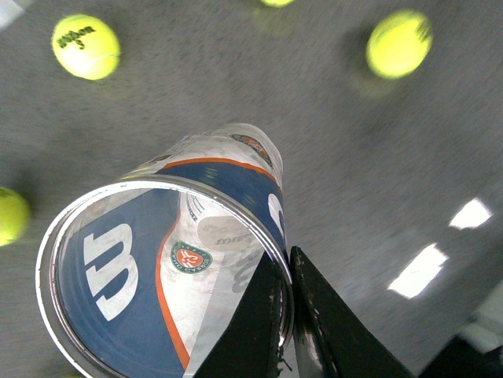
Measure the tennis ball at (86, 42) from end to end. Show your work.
Real size: about 6.6 cm
Endpoints: (78, 76), (93, 17)
Size in the image = sqrt((93 - 78)^2 + (76 - 17)^2) = 61 px
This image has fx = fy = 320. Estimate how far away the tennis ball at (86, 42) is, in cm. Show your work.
Distance from the camera = focal length * real size / size in the image = 320 * 6.6 / 61 = 34.6 cm
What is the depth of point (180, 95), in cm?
39.4
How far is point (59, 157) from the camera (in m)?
0.388
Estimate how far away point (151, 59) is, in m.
0.399
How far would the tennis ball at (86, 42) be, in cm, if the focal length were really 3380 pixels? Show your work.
Distance from the camera = focal length * real size / size in the image = 3380 * 6.6 / 61 = 365.7 cm
